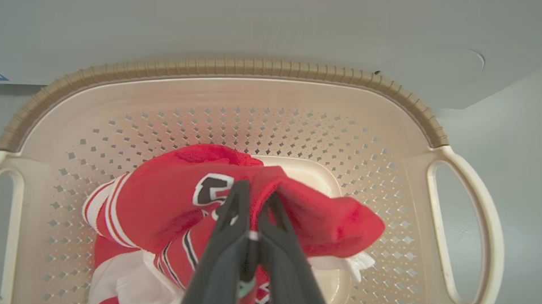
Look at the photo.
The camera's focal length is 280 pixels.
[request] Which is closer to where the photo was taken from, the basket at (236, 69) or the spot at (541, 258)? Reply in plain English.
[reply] Of the basket at (236, 69) and the spot at (541, 258), the one in front from the camera's view is the basket at (236, 69).
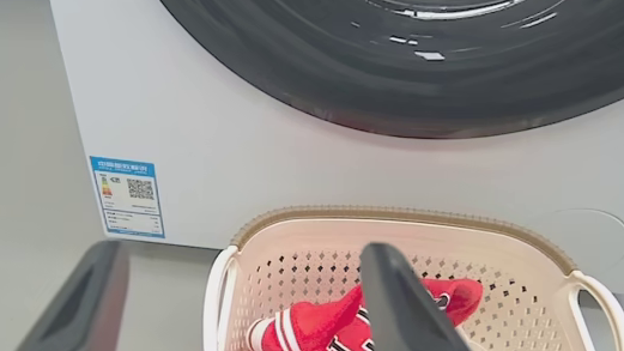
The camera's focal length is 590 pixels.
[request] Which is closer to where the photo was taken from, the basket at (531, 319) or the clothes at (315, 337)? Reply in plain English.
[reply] Of the basket at (531, 319) and the clothes at (315, 337), the one in front from the camera's view is the clothes.
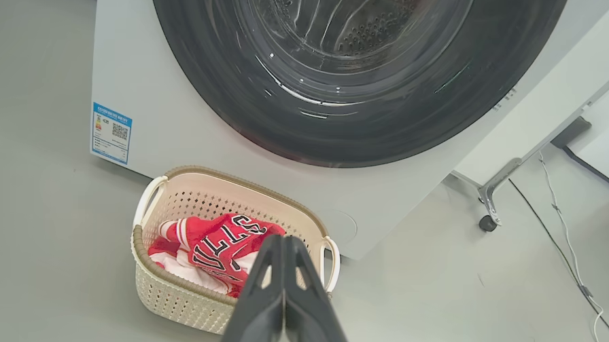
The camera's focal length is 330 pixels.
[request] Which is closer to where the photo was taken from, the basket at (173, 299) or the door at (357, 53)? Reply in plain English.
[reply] Of the basket at (173, 299) and the door at (357, 53), the one in front from the camera's view is the basket.
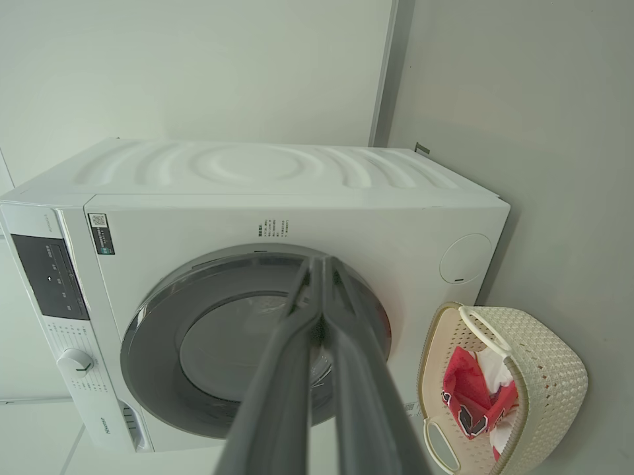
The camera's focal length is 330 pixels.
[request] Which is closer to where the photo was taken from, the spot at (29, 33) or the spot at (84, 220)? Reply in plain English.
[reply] Of the spot at (29, 33) and the spot at (84, 220), the one in front from the camera's view is the spot at (84, 220).
